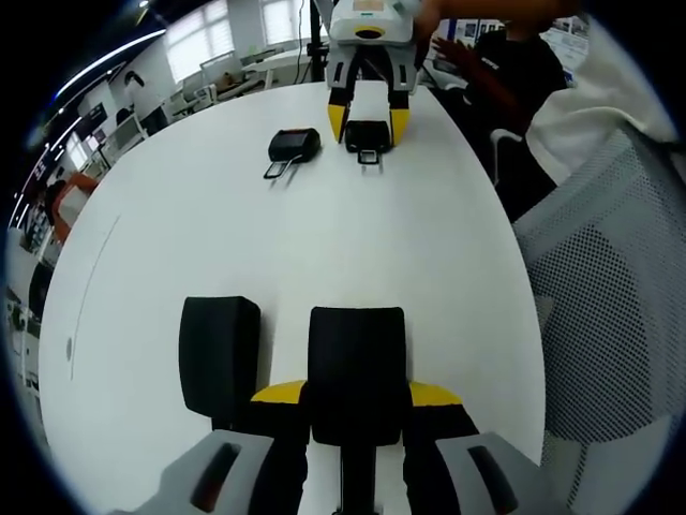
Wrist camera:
Please identify which of point 387,450 and point 317,99 is nearest the camera. Answer in a sentence. Answer: Checking point 387,450 against point 317,99, the one with less depth is point 387,450.
Depth to point 234,336, please. I need it in inches. Answer in a sentence. Answer: From where the picture was taken, point 234,336 is about 4 inches away.
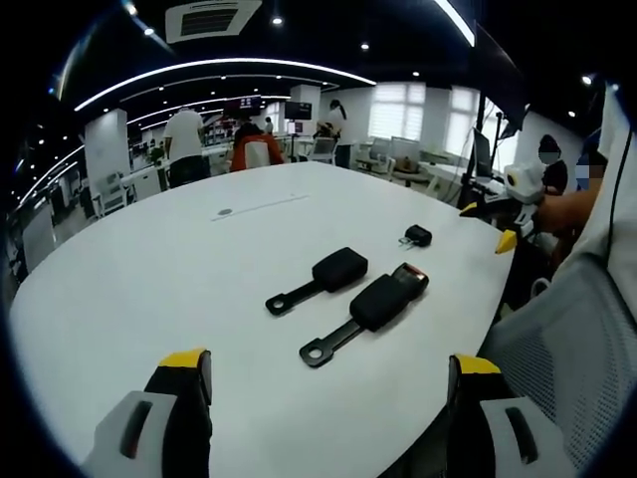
Please identify which of point 234,181 and point 374,244 is nearest the camera. Answer in a sentence. Answer: Checking point 234,181 against point 374,244, the one with less depth is point 374,244.
Depth to point 309,309, please. I need it in inches. Answer in a sentence. Answer: From where the picture was taken, point 309,309 is about 10 inches away.
